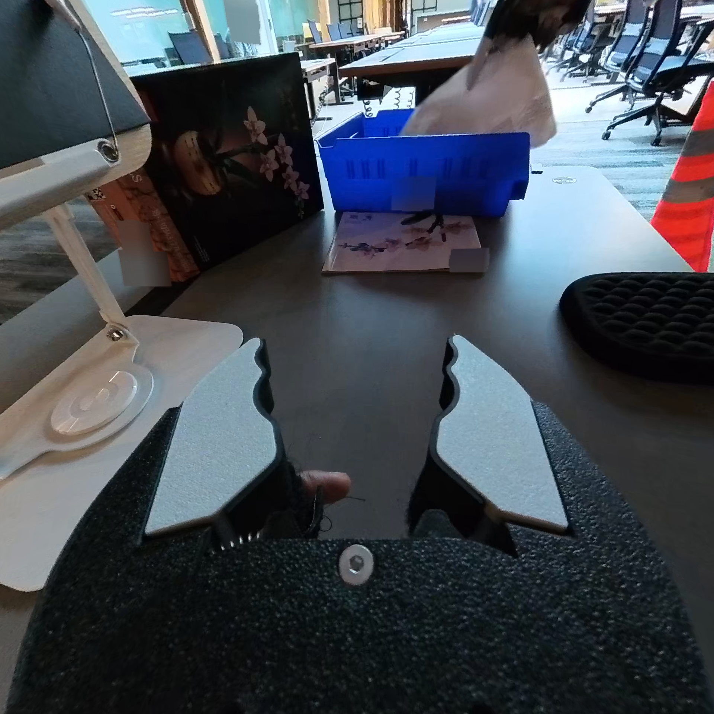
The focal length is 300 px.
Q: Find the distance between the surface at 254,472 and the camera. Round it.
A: Roughly 7 cm.
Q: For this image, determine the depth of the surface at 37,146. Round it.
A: Roughly 17 cm.
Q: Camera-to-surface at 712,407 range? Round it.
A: Roughly 21 cm.
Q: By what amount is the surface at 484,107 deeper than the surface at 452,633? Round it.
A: Roughly 38 cm.
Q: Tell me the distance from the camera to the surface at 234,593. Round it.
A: Roughly 5 cm.
